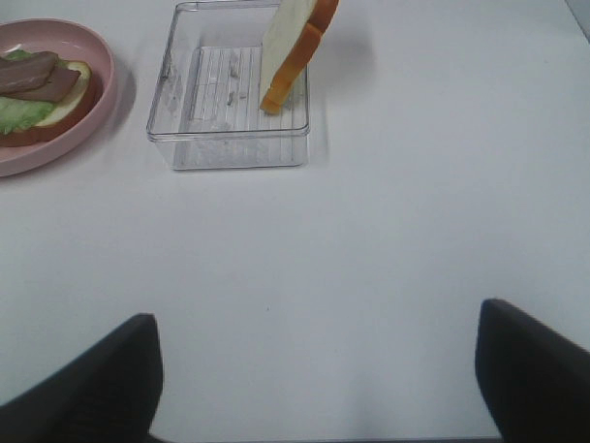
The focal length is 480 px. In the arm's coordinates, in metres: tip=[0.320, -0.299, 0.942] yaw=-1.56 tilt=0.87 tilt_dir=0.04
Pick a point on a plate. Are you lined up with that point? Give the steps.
Plate: pixel (58, 145)
Where the gripper would land if it went straight down: (312, 428)
Error right in the image ≈ -0.219 m
Error up in the image ≈ 0.227 m
Image right, in the arm's axes = (cos(yaw), sin(yaw)) = (cos(-1.56), sin(-1.56)) = (0.011, -1.000)
Image up, in the arm's axes = (-sin(yaw), cos(yaw)) = (1.000, 0.011)
Move = error right * image right + error up * image up = -0.219 * (0.011, -1.000) + 0.227 * (1.000, 0.011) = (0.225, 0.221) m
Target = tip + move = (0.320, -0.299) + (0.225, 0.221) = (0.545, -0.078) m
Length of the move = sqrt(0.225^2 + 0.221^2) = 0.315 m
Lined up (within 0.02 m)? 0.315 >= 0.02, so no
